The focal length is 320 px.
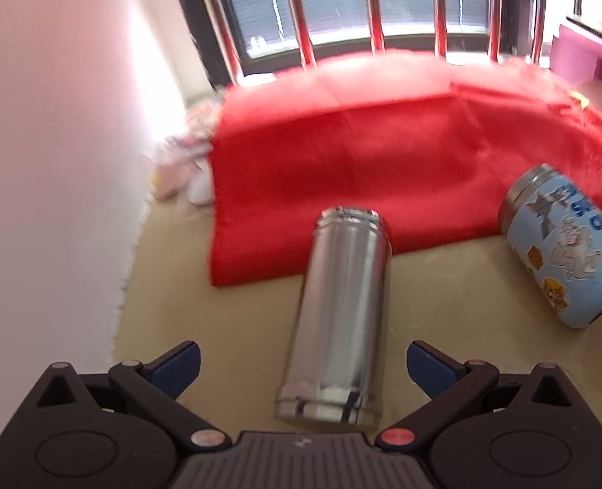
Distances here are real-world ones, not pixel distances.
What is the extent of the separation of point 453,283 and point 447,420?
8.02 inches

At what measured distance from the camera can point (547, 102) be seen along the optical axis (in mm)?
376

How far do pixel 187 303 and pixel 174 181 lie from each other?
0.19 metres

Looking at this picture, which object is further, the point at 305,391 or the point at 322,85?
the point at 322,85

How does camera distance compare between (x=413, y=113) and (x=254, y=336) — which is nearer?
(x=254, y=336)

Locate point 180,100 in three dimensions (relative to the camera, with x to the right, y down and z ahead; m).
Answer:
(-0.243, -0.295, 0.583)

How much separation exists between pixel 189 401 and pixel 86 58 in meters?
0.39

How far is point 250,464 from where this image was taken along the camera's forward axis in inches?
1.93

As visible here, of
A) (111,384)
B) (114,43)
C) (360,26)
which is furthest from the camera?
(360,26)

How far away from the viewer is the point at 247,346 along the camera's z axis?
0.804 ft

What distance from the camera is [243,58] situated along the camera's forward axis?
22.03 inches

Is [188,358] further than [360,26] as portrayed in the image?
No

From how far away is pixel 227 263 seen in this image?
0.950 ft

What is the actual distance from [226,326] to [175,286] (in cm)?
7.6

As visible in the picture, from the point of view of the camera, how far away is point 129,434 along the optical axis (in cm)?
5.3

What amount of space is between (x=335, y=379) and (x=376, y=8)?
1.862 ft

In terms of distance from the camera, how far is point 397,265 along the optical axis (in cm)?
26.8

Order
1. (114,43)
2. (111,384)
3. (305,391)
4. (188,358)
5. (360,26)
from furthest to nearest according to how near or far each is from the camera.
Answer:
(360,26) → (114,43) → (305,391) → (188,358) → (111,384)

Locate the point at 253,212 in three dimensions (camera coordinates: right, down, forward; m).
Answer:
(-0.048, -0.033, 0.327)

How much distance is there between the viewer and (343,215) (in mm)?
231

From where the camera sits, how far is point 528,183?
202 millimetres

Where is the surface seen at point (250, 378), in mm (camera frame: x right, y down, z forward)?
(-39, 100, 228)

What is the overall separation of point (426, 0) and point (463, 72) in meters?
0.20
